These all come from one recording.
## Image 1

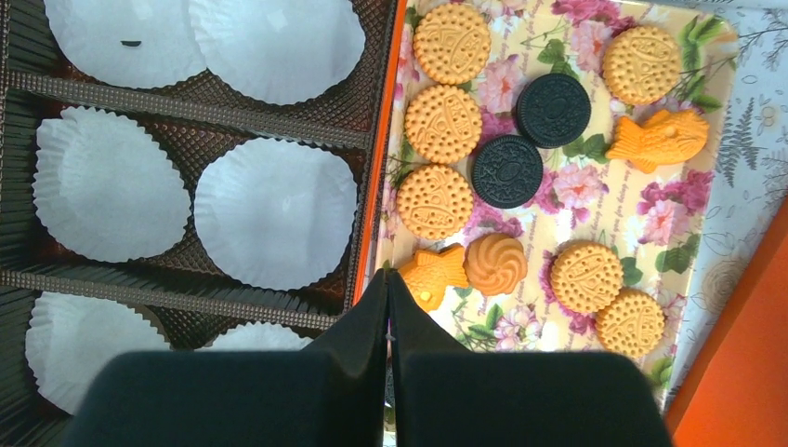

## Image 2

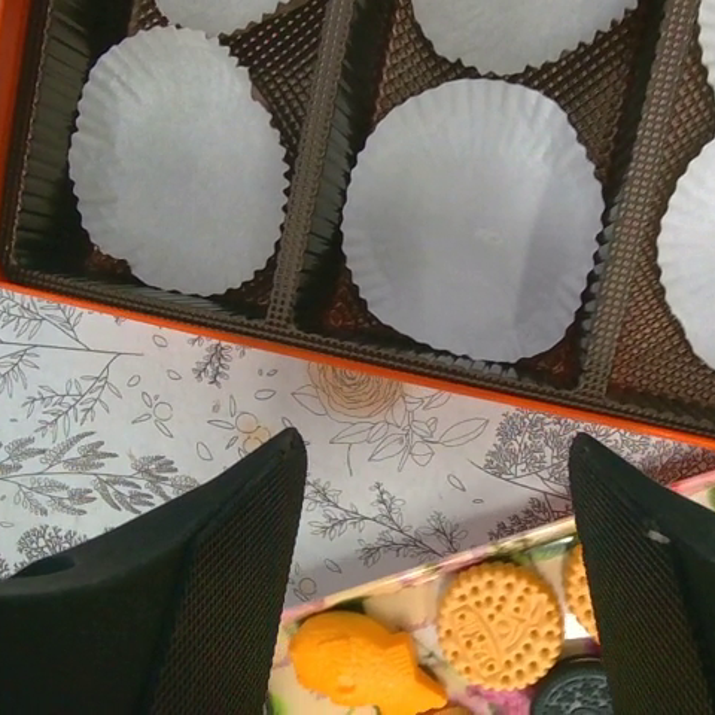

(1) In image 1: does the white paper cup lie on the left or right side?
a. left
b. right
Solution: a.
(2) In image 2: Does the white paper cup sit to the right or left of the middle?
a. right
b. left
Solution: a.
